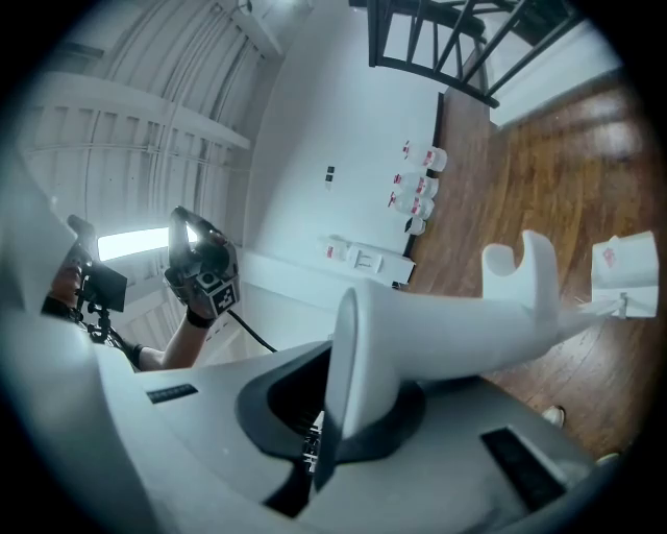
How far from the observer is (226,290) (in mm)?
221

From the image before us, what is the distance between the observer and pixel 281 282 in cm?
236.0

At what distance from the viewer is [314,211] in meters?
2.115

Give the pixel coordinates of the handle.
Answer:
[438, 334]

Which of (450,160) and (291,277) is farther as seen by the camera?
(291,277)

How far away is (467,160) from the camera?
96.4 centimetres

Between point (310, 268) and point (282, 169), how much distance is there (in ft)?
4.913

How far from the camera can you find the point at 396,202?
5.677 ft

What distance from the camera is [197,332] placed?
0.227 metres

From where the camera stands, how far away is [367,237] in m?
2.091

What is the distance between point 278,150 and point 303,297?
2.237 m

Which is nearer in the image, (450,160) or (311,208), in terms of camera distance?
(450,160)

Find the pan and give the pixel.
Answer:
(623, 266)

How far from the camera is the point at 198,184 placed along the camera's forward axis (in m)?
1.584

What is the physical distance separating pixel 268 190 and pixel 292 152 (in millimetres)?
644

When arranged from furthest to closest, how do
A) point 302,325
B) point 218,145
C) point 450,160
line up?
point 302,325 > point 218,145 > point 450,160

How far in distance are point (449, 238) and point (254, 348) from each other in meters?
3.987

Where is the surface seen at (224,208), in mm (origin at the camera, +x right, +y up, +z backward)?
(-1793, 901, -2193)

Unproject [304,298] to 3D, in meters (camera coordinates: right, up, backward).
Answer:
(-0.458, -0.553, -2.384)
